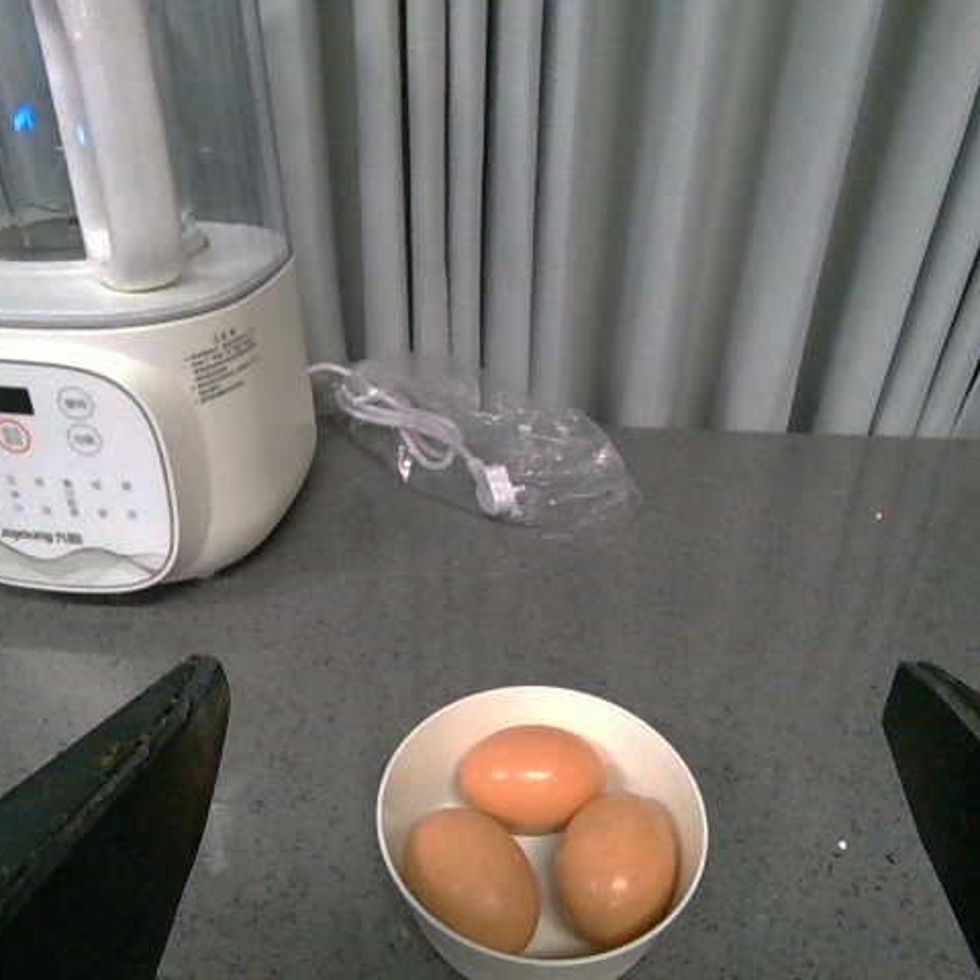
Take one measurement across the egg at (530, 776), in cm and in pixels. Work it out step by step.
Real size ≈ 4.3 cm
Edges: (490, 736), (569, 815)
Apparent size = √((569 - 490)² + (815 - 736)²) = 112 px
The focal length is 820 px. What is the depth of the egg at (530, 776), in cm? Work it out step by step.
Depth = focal length · real size / apparent size = 820 · 4.3 / 112 = 31.5 cm
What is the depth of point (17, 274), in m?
0.398
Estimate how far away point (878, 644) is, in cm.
44.1
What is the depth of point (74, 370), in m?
0.363
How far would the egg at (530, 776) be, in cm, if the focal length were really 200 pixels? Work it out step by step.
Depth = focal length · real size / apparent size = 200 · 4.3 / 112 = 7.7 cm
